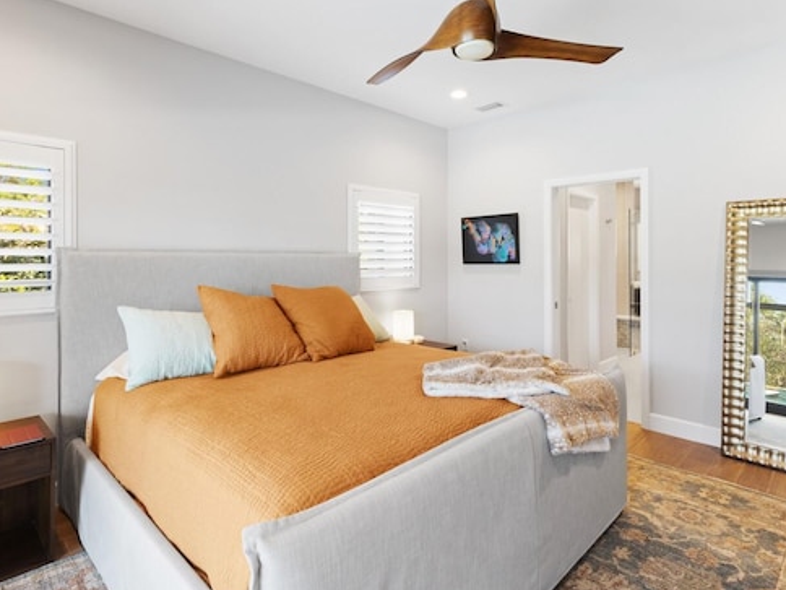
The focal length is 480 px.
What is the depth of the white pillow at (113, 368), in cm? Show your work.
Edge pixels: (94, 379), (127, 352)
Physical size: about 22.4 cm
Apparent size = sqrt((127 - 94)^2 + (379 - 352)^2) = 43 px
Depth = focal length * physical size / apparent size = 480 * 22.4 / 43 = 250.0 cm
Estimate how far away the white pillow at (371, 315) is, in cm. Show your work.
Edge pixels: (358, 294), (384, 340)
Physical size: about 40.7 cm
Apparent size = sqrt((384 - 358)^2 + (340 - 294)^2) = 53 px
Depth = focal length * physical size / apparent size = 480 * 40.7 / 53 = 368.6 cm
